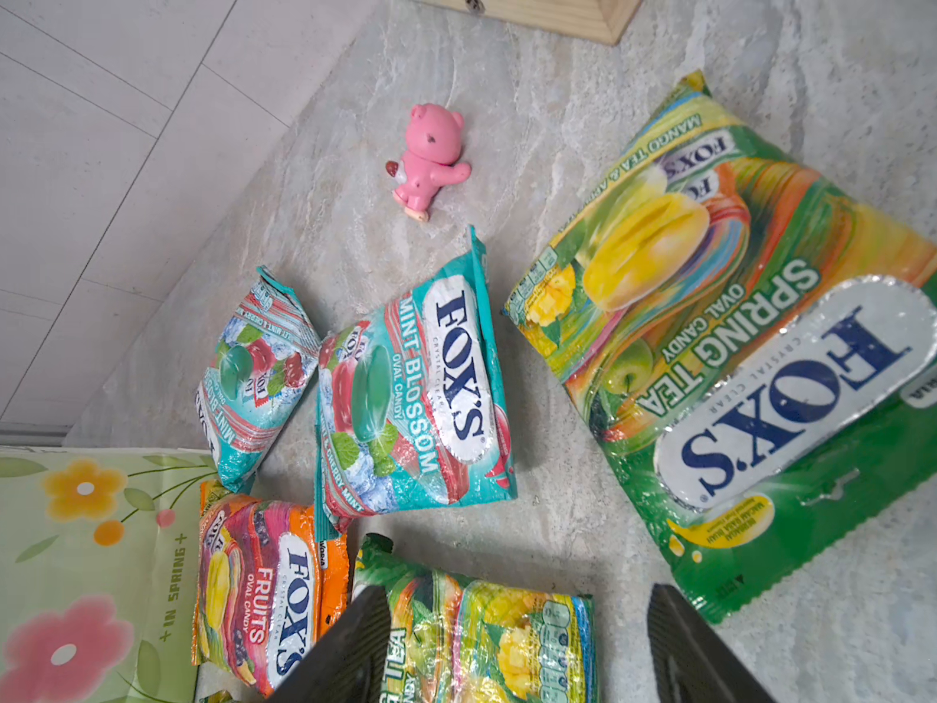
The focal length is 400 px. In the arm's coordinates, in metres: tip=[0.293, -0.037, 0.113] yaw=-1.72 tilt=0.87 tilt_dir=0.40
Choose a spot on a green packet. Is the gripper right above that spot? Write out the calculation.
Green packet: pixel (785, 355)
Going straight down, the gripper lands at: (630, 550)
Gap right in the image ≈ 0.067 m
Gap up in the image ≈ 0.068 m
Image right, in the arm's axes = (cos(yaw), sin(yaw)) = (cos(-1.72), sin(-1.72)) = (-0.149, -0.989)
Image up, in the arm's axes = (-sin(yaw), cos(yaw)) = (0.989, -0.149)
Move = gap right × image right + gap up × image up = 0.067 × (-0.149, -0.989) + 0.068 × (0.989, -0.149) = (0.057, -0.076) m
Goal = tip + move = (0.293, -0.037) + (0.057, -0.076) = (0.350, -0.113) m
Length of the move = √(0.057² + (-0.076)²) = 0.095 m
Lined up (within 0.02 m)? 0.095 ≥ 0.02, so no
